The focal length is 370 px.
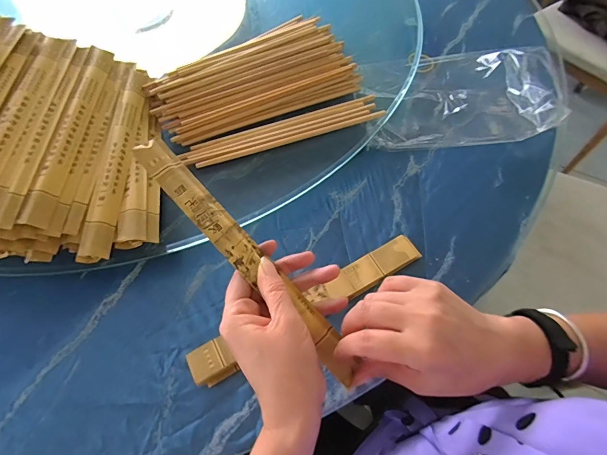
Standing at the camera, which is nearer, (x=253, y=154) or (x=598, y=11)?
(x=253, y=154)

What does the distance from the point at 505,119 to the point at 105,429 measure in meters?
0.596

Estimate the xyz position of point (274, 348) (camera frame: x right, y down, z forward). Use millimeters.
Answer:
(-19, 83, 257)

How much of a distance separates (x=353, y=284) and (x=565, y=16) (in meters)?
1.279

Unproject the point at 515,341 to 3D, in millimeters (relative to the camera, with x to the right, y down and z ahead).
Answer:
(166, 88, 278)

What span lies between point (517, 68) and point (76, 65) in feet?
1.903

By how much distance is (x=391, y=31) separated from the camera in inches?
24.07

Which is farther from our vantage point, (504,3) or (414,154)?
(504,3)

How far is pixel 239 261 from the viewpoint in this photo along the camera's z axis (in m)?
0.305

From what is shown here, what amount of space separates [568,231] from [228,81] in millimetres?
740

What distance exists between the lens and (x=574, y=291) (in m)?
0.705

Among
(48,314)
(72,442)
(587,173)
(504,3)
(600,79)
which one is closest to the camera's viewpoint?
(72,442)

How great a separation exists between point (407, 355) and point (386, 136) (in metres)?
0.334

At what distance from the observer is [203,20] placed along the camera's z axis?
174.2 cm

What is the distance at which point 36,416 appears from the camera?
1.219 feet

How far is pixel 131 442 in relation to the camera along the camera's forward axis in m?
0.354

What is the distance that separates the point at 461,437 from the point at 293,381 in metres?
0.166

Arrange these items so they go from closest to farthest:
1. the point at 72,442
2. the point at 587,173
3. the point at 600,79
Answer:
the point at 72,442 → the point at 600,79 → the point at 587,173

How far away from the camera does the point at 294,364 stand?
0.827 feet

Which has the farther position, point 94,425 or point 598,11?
point 598,11

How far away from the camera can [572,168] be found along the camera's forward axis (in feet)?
4.229

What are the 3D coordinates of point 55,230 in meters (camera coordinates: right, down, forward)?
(-0.240, 0.003, 0.378)

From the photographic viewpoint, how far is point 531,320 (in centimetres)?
30.1
